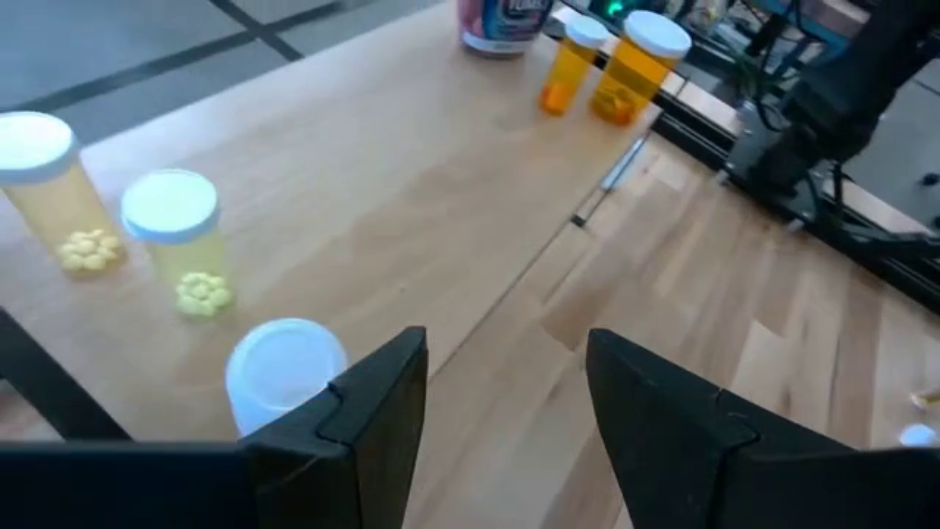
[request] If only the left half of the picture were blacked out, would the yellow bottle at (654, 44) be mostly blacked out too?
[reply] no
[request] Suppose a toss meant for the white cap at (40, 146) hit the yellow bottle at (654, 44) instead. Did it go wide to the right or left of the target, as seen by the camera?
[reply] right
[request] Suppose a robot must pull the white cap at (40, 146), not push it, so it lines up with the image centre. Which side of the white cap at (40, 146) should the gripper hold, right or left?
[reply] right
